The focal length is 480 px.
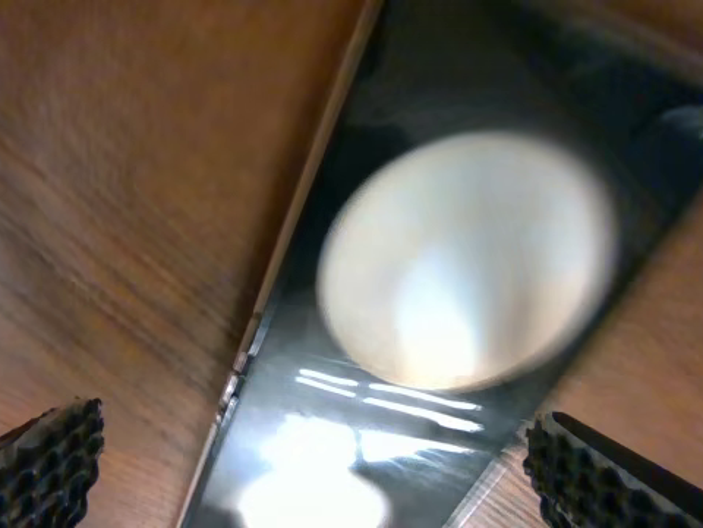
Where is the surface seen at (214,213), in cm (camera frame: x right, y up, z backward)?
(-2.6, 1.0, -9.0)

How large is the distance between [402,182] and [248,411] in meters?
0.064

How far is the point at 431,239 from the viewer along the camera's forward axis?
0.096 metres

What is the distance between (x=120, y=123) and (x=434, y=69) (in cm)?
5.5

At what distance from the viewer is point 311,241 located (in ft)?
0.307

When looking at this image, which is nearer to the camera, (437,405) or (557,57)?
(557,57)

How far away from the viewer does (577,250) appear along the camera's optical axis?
0.336 feet

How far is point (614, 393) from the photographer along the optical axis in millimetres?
125

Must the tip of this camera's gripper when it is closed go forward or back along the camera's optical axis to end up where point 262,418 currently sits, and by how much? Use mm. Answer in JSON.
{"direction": "forward", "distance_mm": 17}

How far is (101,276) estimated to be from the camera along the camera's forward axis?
93 mm

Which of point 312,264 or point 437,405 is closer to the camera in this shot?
point 312,264

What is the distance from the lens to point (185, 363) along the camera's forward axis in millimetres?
105

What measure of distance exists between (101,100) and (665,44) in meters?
0.099

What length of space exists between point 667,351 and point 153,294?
0.122 metres

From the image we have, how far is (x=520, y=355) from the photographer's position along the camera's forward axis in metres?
0.113

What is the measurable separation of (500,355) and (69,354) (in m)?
0.097

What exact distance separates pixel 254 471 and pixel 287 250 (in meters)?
0.063

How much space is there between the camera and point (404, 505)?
0.132 m

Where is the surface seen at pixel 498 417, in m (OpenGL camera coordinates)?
(0.037, -0.039, -0.121)

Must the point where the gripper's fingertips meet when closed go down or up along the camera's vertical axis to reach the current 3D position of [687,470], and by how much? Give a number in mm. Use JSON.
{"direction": "down", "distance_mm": 26}

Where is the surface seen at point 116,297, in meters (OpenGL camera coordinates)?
(-0.049, -0.007, -0.095)

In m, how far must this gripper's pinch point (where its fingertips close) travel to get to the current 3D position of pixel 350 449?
0.028

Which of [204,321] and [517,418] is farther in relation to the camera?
[517,418]

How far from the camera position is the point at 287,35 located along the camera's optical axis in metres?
0.078

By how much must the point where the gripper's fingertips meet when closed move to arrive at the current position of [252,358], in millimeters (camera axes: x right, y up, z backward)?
(-16, 13, -10)
